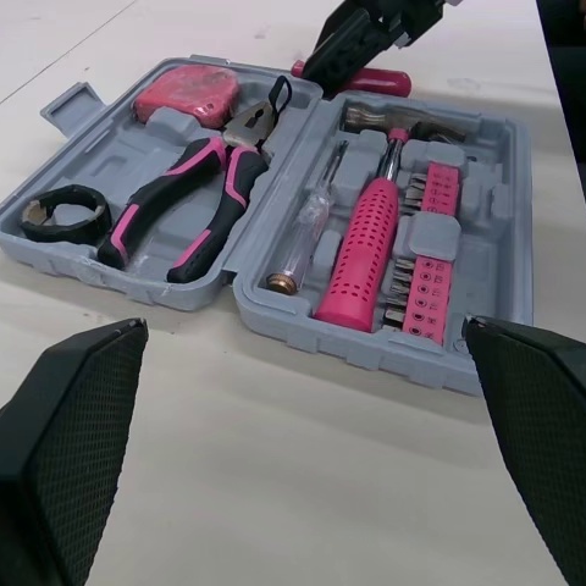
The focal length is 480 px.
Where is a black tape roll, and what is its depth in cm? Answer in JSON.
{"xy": [64, 210], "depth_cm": 24.5}
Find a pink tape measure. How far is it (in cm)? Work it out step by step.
Position in the image: (186, 93)
Opposite edges: (143, 91), (236, 99)
Apparent size = sqrt((236 - 143)^2 + (99 - 91)^2) = 93 px
Actual size ≈ 6.0 cm
Distance = focal length * actual size / apparent size = 480 * 6.0 / 93 = 31.0 cm
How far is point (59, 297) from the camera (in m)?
0.23
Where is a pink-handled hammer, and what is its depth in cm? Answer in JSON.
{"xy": [363, 244], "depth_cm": 22.0}
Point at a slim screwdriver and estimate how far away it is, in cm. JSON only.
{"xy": [309, 226], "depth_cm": 23.3}
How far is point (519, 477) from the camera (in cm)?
8.3
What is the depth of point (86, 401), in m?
0.07
